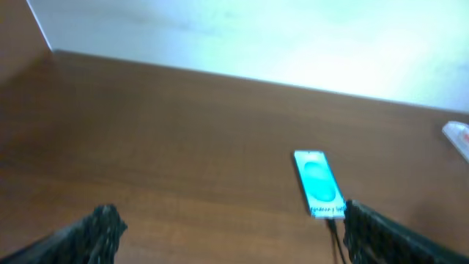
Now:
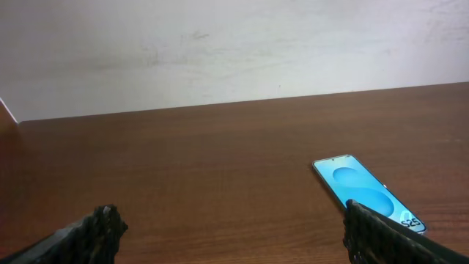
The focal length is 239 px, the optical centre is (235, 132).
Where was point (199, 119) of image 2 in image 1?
[213, 89]
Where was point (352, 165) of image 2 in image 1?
[320, 161]
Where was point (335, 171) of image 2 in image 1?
[306, 163]
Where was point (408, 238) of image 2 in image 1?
on the gripper
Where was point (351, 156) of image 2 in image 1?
[322, 152]
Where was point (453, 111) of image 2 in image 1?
[414, 133]
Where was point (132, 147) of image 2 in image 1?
[156, 102]
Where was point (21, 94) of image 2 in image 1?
[58, 24]
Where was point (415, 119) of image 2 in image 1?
[382, 133]
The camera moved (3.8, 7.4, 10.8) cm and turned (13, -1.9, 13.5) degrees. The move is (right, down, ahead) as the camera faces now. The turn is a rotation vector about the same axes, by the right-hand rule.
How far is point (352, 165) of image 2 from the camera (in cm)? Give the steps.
Same point in image 1: (320, 161)
Lens distortion: small
Without the rotation = (320, 161) rotated by (-13, 1.9, -13.5) degrees = (344, 195)
Parallax in y = 195 - 165 = 30 px
Pixels from centre = 195 - 132 = 63 px
Depth = (focal length × move down - pixels from centre × move ahead) / parallax = (239 × 7.4 - 63 × 10.8) / 30 = (1768.6 - 680.4) / 30 = 1088.2 / 30 = 36.3 cm
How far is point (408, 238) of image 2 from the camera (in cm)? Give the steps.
Same point in image 1: it moves with the camera, so can't triangulate
Depth by eye ≈ 6.4 cm
